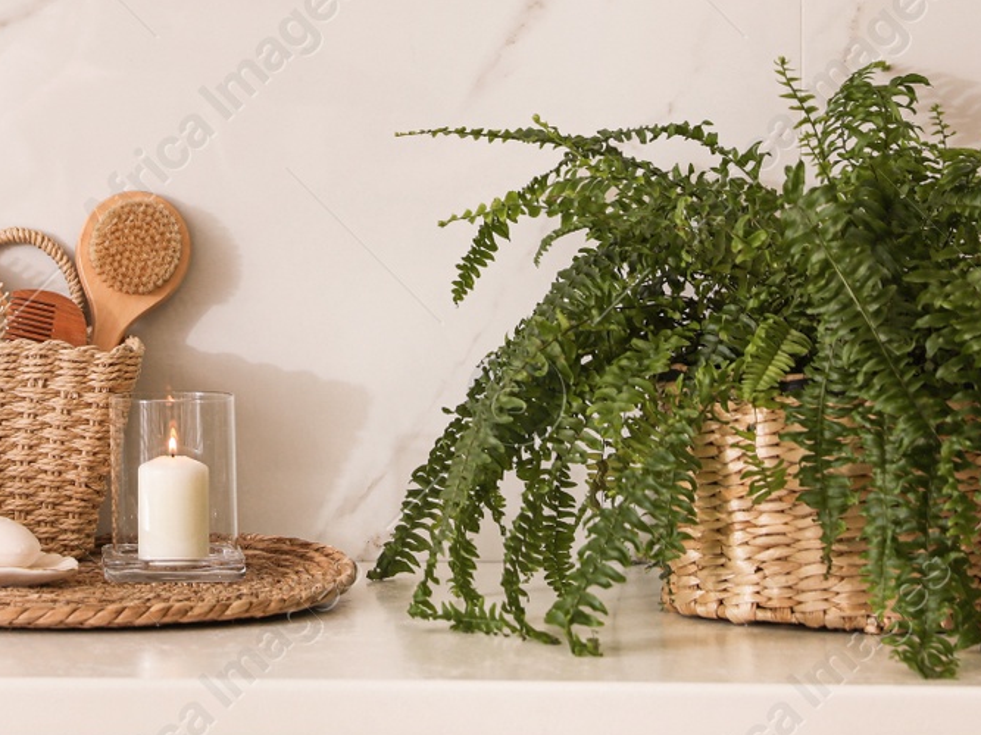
### What's the actual width across the glass candle holder at pixel (175, 491)?
1: 0.01 metres
2: 0.04 metres
3: 0.08 metres
4: 0.02 metres
3

### I'm curious how long the glass candle holder at pixel (175, 491) is.
1: 0.31 metres
2: 0.08 metres
3: 0.12 metres
4: 0.19 metres
3

### Do you know how wide the oval wooden brush at pixel (128, 260) is?
1: 0.15 metres
2: 0.08 metres
3: 0.04 metres
4: 0.28 metres
2

### Estimate the distance between the camera and the woven round placemat at pixel (68, 599).
1: 2.10 metres
2: 1.46 metres
3: 4.39 metres
4: 3.04 metres
2

